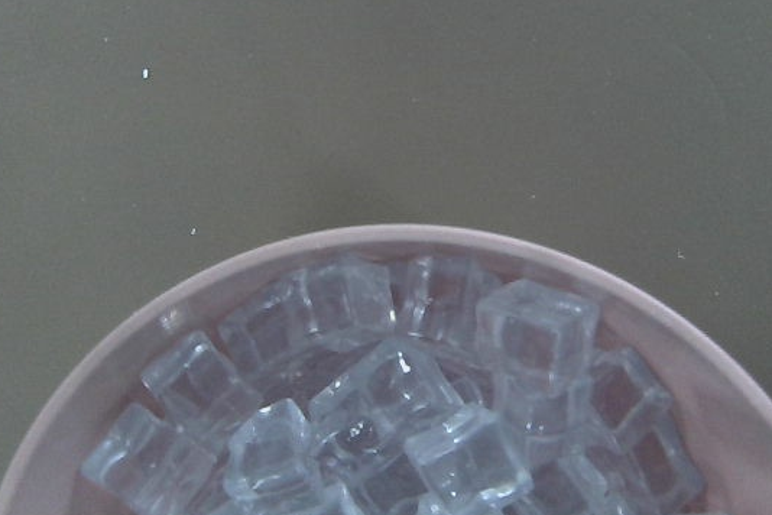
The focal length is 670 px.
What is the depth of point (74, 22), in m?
0.25
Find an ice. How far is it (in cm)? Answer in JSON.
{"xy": [146, 463], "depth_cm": 18.0}
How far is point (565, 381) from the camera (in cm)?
17.4
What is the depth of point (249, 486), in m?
0.19
